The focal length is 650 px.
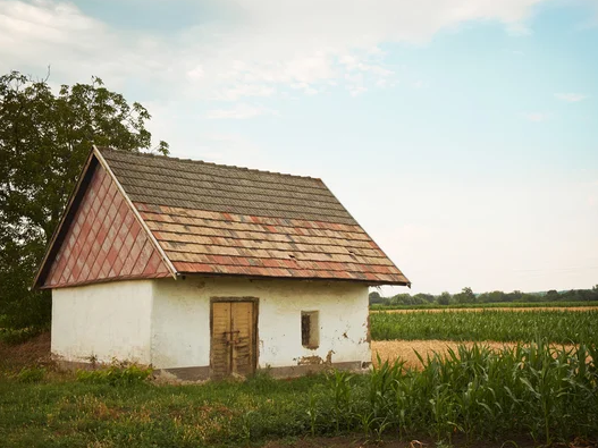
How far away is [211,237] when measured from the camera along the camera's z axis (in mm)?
16565

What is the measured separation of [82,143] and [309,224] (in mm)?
11448

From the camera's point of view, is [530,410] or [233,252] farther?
[233,252]

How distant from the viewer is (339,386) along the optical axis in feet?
31.3

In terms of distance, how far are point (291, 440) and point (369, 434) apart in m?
1.10

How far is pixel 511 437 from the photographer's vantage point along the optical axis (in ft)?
26.9

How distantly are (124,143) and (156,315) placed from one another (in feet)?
47.2

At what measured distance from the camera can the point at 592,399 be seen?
759 cm

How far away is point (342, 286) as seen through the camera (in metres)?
18.6

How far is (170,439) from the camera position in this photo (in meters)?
9.07

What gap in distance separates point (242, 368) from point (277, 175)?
7828 mm

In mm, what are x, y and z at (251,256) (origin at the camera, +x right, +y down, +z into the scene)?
(-1209, 835, 16595)

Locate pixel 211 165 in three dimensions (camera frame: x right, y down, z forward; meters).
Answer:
(-2.74, -1.85, 20.49)

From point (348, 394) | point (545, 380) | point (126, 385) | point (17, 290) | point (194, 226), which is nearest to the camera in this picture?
point (545, 380)

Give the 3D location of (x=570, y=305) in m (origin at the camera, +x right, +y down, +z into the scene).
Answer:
(24.38, 7.35, 58.83)

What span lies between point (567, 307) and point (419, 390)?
52981 millimetres

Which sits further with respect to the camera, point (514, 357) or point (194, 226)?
point (194, 226)

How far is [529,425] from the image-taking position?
802 centimetres

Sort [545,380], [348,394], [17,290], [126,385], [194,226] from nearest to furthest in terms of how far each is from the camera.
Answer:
1. [545,380]
2. [348,394]
3. [126,385]
4. [194,226]
5. [17,290]

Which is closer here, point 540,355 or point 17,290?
point 540,355

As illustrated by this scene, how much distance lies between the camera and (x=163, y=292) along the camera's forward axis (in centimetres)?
1530

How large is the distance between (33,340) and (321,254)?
578 inches

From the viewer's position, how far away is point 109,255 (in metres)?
17.2
